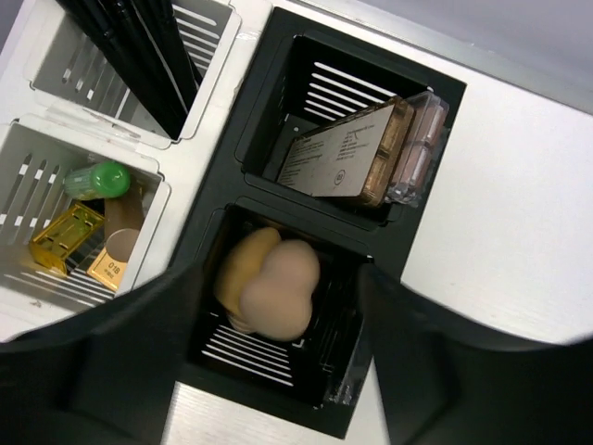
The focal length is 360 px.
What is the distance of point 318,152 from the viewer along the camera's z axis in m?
0.221

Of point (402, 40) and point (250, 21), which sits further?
point (402, 40)

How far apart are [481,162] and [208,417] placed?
31.5cm

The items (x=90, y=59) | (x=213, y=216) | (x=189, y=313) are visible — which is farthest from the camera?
(x=90, y=59)

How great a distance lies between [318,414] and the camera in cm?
16.8

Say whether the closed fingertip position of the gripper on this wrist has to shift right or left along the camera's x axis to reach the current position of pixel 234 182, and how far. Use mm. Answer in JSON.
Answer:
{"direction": "left", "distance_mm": 22}

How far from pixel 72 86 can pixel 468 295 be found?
12.60 inches

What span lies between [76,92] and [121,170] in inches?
2.25

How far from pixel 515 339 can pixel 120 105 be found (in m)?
0.266

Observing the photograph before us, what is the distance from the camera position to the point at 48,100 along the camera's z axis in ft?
0.556

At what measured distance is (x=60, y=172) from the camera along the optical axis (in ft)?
0.687

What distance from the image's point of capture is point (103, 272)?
19.6cm

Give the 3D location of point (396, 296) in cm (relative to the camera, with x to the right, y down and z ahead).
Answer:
(3.0, 2.0, 10.4)

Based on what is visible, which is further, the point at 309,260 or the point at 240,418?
the point at 240,418

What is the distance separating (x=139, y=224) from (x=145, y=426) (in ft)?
0.365

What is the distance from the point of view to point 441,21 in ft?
1.064

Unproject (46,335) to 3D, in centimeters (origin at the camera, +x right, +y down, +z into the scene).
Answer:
(-5.0, 2.2, 7.3)

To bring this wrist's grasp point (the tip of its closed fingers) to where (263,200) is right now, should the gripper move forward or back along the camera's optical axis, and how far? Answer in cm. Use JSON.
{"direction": "forward", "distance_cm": 2.4}

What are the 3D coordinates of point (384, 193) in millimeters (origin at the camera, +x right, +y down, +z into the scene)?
(41, -16, 162)

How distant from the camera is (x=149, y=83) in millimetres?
203

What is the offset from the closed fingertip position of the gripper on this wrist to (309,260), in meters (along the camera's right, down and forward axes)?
(0.014, 0.001, 0.046)

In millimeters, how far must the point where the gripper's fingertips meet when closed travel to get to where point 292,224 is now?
30

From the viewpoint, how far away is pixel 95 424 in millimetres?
75

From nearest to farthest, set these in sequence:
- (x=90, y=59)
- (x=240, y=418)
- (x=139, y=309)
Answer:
(x=139, y=309)
(x=90, y=59)
(x=240, y=418)

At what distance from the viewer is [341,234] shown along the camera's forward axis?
17.4 cm

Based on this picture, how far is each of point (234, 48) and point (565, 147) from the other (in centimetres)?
30.9
